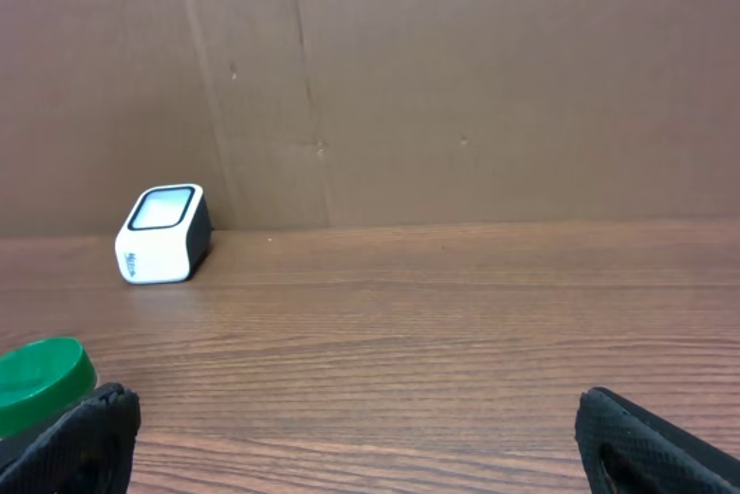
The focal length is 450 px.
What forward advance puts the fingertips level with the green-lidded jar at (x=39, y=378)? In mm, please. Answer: approx. 141 mm
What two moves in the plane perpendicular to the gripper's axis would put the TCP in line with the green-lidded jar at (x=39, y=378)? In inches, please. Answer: 8.0 in to the left and 4.6 in down
